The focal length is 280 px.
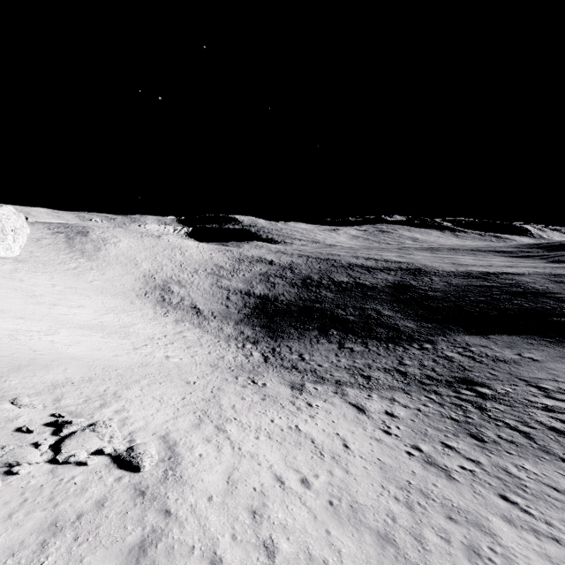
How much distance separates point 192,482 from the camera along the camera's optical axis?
33.3ft

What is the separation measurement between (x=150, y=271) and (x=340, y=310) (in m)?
42.1

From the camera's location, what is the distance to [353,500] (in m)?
10.1

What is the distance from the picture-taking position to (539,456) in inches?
521

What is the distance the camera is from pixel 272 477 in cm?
1113

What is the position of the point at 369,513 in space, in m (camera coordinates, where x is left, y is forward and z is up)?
(-2.93, 9.52, -7.78)

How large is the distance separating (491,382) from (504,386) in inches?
39.0

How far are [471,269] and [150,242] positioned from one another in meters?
87.9

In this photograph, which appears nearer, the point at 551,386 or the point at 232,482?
the point at 232,482

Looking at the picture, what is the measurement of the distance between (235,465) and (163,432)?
173 inches

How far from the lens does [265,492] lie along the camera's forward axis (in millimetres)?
10125

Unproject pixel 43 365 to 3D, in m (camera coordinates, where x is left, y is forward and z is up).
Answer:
(15.59, 18.44, -5.44)

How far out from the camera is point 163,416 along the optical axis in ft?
51.5

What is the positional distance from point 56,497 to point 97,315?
32.5 meters

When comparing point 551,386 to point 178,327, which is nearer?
point 551,386

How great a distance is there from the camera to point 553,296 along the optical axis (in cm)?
4484

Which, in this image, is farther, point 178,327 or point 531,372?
point 178,327

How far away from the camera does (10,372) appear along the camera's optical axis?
1633 centimetres

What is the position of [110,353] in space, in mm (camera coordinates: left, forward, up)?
(15262, 25109, -6317)

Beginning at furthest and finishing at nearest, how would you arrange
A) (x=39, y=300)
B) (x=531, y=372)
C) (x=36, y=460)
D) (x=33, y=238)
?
(x=33, y=238) → (x=39, y=300) → (x=531, y=372) → (x=36, y=460)

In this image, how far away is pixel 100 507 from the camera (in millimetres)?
8352

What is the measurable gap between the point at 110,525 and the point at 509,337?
41167 mm

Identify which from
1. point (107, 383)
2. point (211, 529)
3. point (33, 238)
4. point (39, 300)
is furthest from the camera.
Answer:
point (33, 238)
